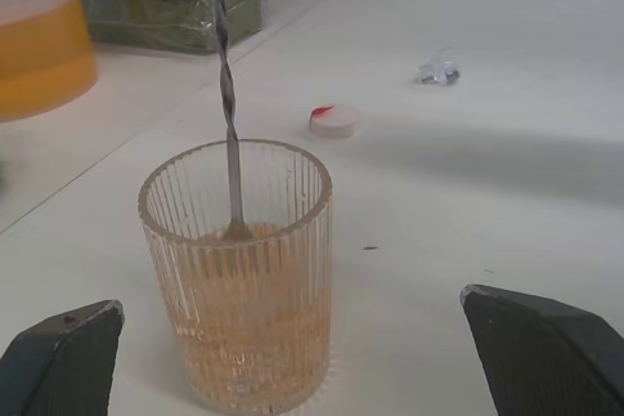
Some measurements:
Query: If the orange liquid were turned to face toward the small white cap near (331, 121), which way would it face in the image, left or right?
Result: right
Query: To close the gap between the orange liquid and the small white cap near (331, 121) by moving only the small white cap near (331, 121), which way should the arm slide it in the image, right or left?
Result: left
Query: With scissors working down from the picture's top, which of the small white cap near (331, 121) or the orange liquid do they reach first?
Result: the orange liquid
